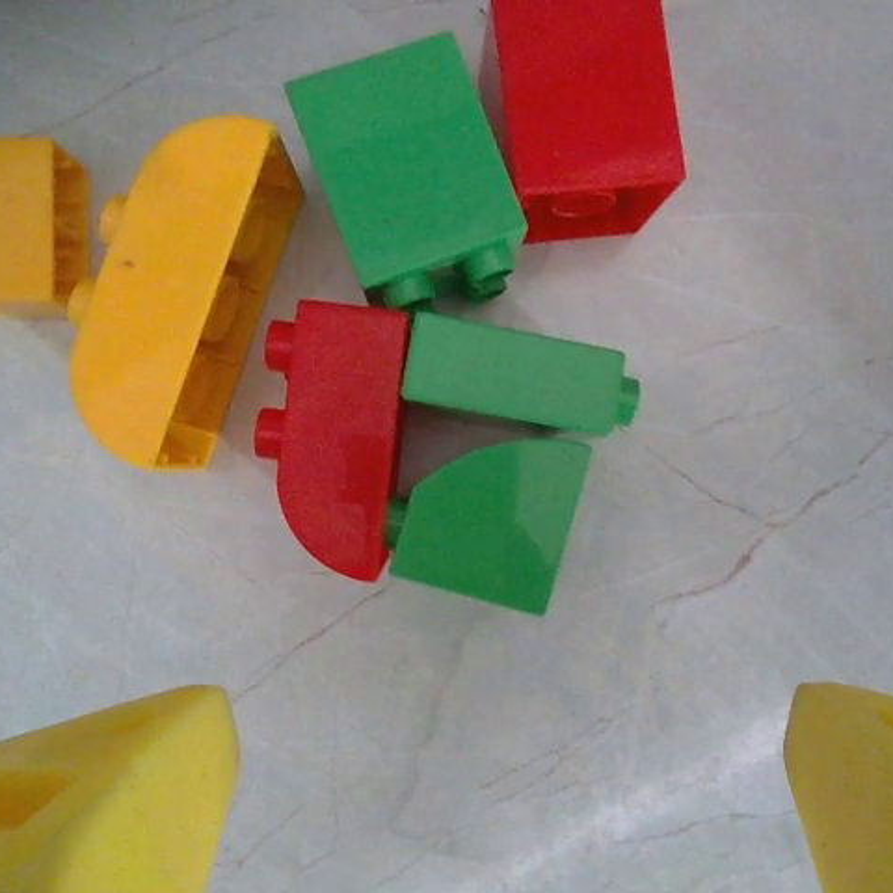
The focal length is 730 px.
Which side of the yellow lego at 13,194 is the red lego at 575,69 on, left or right?
Right

If a finger tracing straight across the picture must touch the yellow-orange lego at 170,311 before the red lego at 575,69, does it start from the left or right?
Left

If you packed items into a bag while scanning the picture left to right, would the yellow lego at 13,194 go in after the green lego at 406,157?
No

Would moving the yellow-orange lego at 170,311 rightward in the camera view bring it horizontally closer to the green lego at 406,157?
Yes

For a loop over y counting up from 0 in top-left-origin pixel coordinates, which is reached first, the green lego at 406,157 or the yellow-orange lego at 170,311?
The green lego

